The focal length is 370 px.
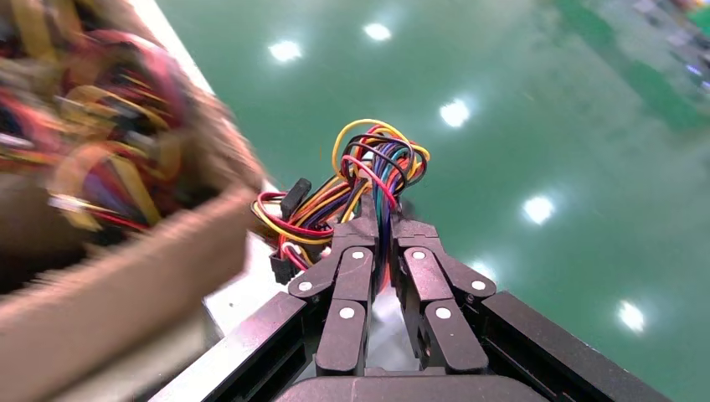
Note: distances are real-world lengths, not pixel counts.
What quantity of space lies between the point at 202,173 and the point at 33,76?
0.132 metres

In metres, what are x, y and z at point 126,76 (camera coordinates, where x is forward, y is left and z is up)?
(0.292, 0.187, 0.104)

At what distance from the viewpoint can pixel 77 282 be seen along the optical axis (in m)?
0.208

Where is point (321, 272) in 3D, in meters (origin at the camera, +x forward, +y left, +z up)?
(0.107, 0.011, -0.020)

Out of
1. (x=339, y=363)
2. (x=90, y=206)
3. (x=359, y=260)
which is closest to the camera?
(x=339, y=363)

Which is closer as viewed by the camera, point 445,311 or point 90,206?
point 445,311

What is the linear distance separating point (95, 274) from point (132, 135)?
10.8 centimetres

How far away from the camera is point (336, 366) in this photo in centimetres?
7.4

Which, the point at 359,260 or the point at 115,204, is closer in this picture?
the point at 359,260

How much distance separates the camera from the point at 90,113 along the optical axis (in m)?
0.262

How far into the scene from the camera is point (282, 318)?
0.288 ft

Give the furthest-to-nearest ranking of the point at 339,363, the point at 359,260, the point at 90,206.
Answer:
the point at 90,206 → the point at 359,260 → the point at 339,363

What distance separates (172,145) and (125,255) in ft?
0.343

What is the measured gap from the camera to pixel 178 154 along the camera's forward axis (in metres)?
0.300

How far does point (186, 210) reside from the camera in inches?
12.37

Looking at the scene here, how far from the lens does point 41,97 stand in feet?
0.866

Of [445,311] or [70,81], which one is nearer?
[445,311]

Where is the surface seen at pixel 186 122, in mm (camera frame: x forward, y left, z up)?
(294, 138, 67)

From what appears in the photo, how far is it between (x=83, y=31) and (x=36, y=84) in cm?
6.1

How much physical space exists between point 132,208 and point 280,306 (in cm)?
21.1

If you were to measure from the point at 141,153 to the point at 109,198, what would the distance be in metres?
0.047

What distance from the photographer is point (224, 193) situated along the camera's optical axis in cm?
30.6

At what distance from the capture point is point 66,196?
0.722 ft
